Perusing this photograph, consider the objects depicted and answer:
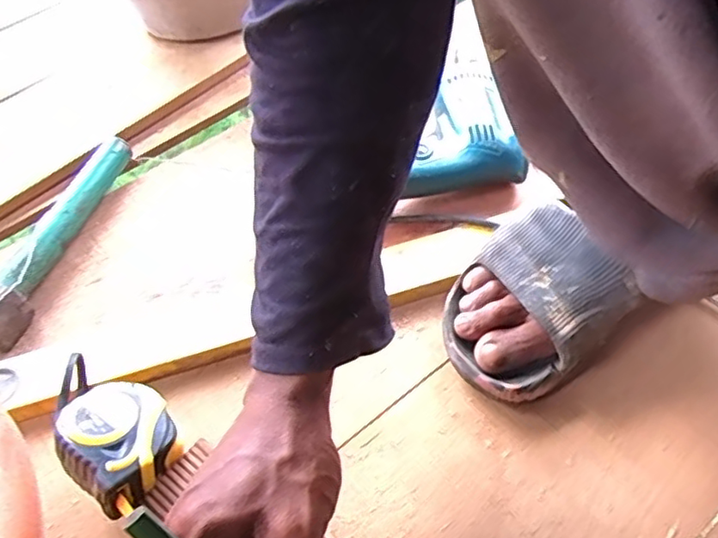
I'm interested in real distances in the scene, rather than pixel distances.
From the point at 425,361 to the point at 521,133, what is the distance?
227mm

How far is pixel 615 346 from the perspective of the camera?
47.2 cm

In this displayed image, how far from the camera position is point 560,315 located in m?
0.427

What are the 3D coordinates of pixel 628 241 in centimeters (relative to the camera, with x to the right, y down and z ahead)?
(16.3, -1.6, 36.9)

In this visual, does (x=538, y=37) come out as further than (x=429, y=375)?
No

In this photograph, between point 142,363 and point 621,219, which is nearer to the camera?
point 621,219

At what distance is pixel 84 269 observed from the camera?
57.2 cm

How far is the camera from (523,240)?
18.02 inches

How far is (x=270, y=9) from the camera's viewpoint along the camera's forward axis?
0.286 metres

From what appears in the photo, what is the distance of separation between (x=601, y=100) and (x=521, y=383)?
0.797 ft

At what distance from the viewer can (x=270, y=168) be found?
0.307 meters

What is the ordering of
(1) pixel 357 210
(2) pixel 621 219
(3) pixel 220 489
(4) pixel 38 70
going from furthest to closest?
1. (4) pixel 38 70
2. (2) pixel 621 219
3. (1) pixel 357 210
4. (3) pixel 220 489

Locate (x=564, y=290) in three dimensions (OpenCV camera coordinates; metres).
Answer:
(0.146, 0.016, 0.432)

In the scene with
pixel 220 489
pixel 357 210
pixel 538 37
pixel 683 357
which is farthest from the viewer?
pixel 683 357

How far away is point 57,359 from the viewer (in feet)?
1.599

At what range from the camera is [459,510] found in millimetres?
402

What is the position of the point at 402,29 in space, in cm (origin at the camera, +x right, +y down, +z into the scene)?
(2.2, -11.8, 29.8)

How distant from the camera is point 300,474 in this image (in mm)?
284

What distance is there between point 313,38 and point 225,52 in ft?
1.791

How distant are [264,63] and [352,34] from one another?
0.045m

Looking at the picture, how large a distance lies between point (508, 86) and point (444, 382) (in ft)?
0.848

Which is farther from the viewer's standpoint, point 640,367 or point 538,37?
point 640,367

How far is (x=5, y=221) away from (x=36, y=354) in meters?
0.204
